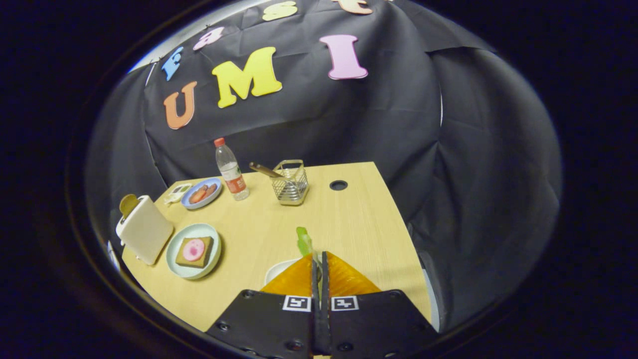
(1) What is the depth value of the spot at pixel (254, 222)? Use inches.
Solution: 16.0 in
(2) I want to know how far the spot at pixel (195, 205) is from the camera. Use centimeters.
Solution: 45.3 cm
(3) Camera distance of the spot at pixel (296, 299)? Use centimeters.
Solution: 6.3 cm
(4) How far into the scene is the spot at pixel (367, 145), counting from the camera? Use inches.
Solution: 29.1 in
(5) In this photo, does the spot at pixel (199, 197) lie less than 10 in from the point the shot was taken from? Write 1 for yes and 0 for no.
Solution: 0
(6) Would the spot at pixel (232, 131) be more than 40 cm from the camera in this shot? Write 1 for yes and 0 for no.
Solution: 1
